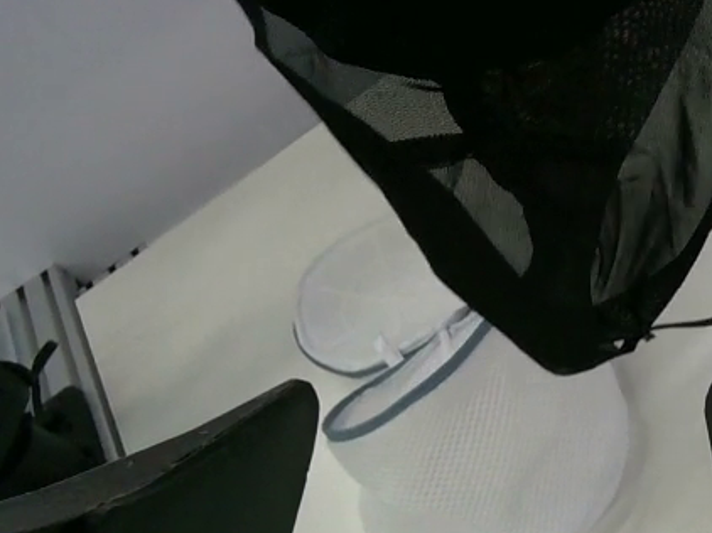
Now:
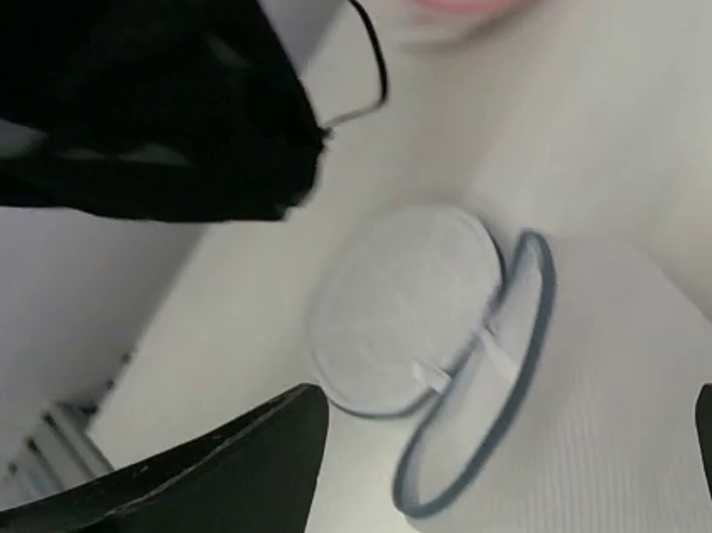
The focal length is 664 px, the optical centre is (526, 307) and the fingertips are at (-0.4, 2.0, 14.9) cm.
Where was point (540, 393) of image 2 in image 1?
[462, 376]
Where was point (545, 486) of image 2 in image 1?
[440, 449]
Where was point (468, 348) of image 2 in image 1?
[426, 340]
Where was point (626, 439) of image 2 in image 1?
[515, 441]
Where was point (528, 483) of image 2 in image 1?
[429, 441]
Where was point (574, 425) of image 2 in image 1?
[480, 412]
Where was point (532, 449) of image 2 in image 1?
[441, 415]
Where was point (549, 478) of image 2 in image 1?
[445, 444]
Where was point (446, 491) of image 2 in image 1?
[361, 425]
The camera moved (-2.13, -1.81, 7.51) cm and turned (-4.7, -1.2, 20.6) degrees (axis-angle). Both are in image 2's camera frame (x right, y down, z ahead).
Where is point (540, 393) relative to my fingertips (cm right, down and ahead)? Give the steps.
In image 1: (462, 376)
Lens distortion: small
With the camera's turn undone = (462, 376) rotated by (4.7, 1.2, -20.6) degrees = (495, 338)
Shift in y = 338 - 393 = -55 px
Pixels from centre = 338 - 307 = 31 px
Depth = (focal length · move down - pixels from centre · move ahead) / shift = (664 · (-1.81) - 31 · 7.51) / (-55) = (-1201.84 - 232.81) / (-55) = -1434.65 / (-55) = 26.1 cm
Right of the camera = (x - centre x) · depth / focal length = (540 - 526) · 26.1 / 664 = 0.6 cm
Down from the camera = (y - centre y) · depth / focal length = (393 - 307) · 26.1 / 664 = 3.4 cm
From the fingertips = (right, down, depth) - fingertips = (0.6, 3.4, 26.1) - (-0.4, 2.0, 14.9) = (1.0, 1.4, 11.2) cm
Between the fingers? no
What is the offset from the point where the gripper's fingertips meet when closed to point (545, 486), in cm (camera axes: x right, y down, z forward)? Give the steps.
In image 1: (440, 449)
Lens distortion: small
With the camera's turn undone = (440, 449) rotated by (4.7, 1.2, -20.6) degrees = (500, 412)
Shift in y = 412 - 486 = -74 px
Pixels from centre = 412 - 307 = 105 px
Depth = (focal length · move down - pixels from centre · move ahead) / shift = (664 · (-1.81) - 105 · 7.51) / (-74) = (-1201.84 - 788.55) / (-74) = -1990.39 / (-74) = 26.9 cm
Right of the camera = (x - centre x) · depth / focal length = (545 - 526) · 26.9 / 664 = 0.8 cm
Down from the camera = (y - centre y) · depth / focal length = (486 - 307) · 26.9 / 664 = 7.3 cm
From the fingertips = (right, down, depth) - fingertips = (0.8, 7.3, 26.9) - (-0.4, 2.0, 14.9) = (1.2, 5.3, 12.0) cm
Between the fingers? no
